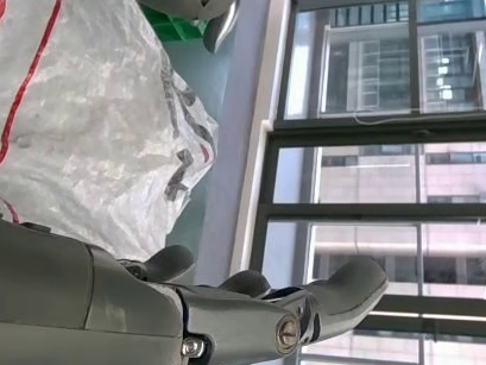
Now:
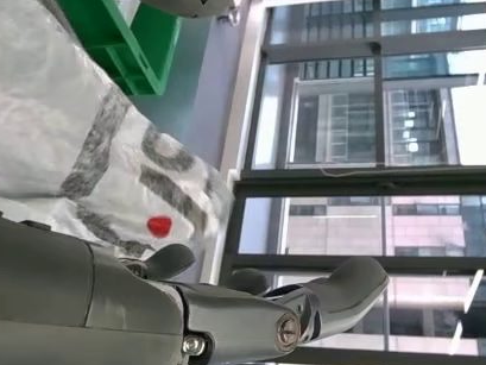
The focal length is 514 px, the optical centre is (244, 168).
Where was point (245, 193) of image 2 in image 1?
[278, 143]
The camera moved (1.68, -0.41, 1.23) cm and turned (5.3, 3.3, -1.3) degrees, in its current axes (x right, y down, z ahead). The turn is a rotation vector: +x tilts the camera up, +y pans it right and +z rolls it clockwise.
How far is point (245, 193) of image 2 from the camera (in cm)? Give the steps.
Match in image 1: (278, 143)
Lens distortion: small
Corrected for the turn = (278, 143) rotated by (-5.3, -3.3, 1.3) degrees = (248, 191)
Shift in x = 248 - 245 = 3 px, too small to triangulate
Depth by eye ~ 318.7 cm
